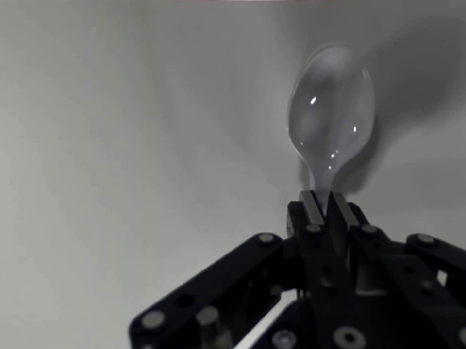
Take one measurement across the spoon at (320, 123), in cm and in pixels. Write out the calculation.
Real span: about 4.0 cm
Opposite edges: (288, 124), (375, 122)
Span in pixels = sqrt((375 - 288)^2 + (124 - 122)^2) = 87 px
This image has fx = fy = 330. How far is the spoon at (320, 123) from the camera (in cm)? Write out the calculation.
Distance = focal length * real span / span in pixels = 330 * 4.0 / 87 = 15.2 cm
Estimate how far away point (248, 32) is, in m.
0.151
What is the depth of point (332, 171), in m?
0.167
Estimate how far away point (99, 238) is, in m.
0.202
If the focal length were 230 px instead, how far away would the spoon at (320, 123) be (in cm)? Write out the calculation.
Distance = focal length * real span / span in pixels = 230 * 4.0 / 87 = 10.6 cm
